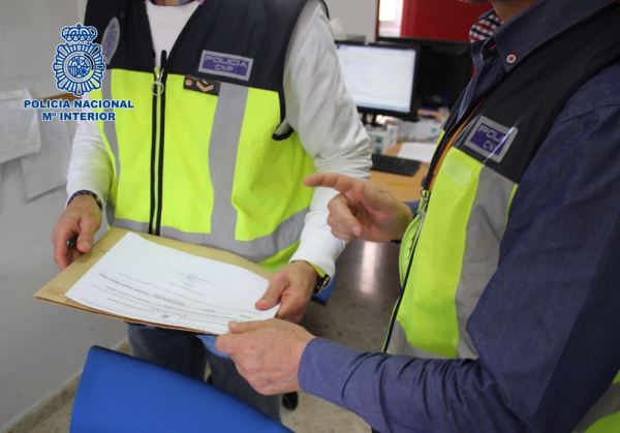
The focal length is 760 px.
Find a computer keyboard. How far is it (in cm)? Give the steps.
Pixel: (394, 164)
Edges: (372, 160), (419, 167)
Size in the image = sqrt((419 - 372)^2 + (167 - 160)^2) = 48 px
Physical size ≈ 24.0 cm
Depth = focal length * physical size / size in the image = 760 * 24.0 / 48 = 380.0 cm
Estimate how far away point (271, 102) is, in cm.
209.1
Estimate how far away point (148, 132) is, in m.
2.221
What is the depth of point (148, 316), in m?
1.899
